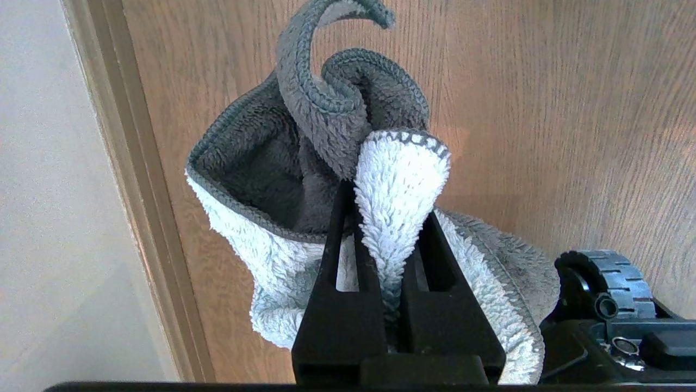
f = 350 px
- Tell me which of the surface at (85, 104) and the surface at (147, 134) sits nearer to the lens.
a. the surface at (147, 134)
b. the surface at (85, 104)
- b
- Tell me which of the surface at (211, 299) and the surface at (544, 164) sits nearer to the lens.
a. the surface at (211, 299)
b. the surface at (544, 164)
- b
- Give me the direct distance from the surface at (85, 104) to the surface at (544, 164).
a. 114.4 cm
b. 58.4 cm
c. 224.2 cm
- b
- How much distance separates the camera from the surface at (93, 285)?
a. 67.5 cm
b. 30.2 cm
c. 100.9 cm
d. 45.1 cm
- d
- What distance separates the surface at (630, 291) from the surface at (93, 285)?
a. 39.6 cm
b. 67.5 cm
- b
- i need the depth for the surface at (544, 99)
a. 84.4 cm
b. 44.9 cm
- b
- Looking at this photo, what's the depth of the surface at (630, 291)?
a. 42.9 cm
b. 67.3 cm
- a
